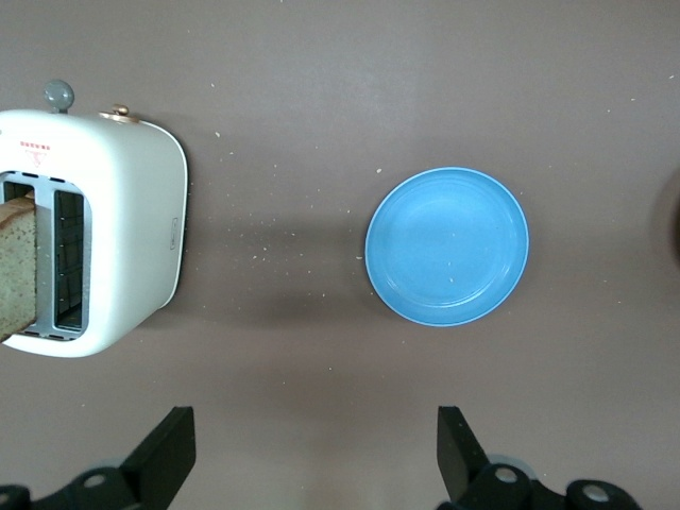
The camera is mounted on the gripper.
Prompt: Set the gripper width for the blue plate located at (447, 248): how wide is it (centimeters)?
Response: about 20.0 cm

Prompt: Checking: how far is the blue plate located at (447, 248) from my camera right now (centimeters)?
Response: about 51.7 cm

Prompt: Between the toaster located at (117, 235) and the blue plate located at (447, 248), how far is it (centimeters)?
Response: about 36.5 cm

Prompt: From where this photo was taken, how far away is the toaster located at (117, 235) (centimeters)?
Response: about 35.8 cm

